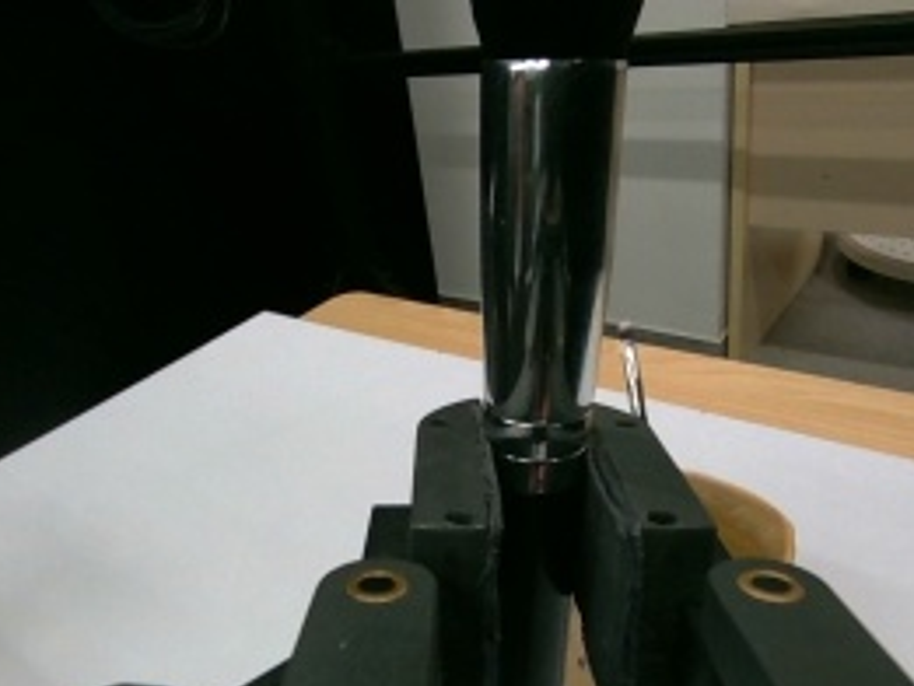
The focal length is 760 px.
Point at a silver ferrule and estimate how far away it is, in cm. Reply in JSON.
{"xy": [551, 99], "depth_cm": 7.0}
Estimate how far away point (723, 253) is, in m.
1.478
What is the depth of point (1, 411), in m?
1.119
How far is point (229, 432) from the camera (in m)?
0.510
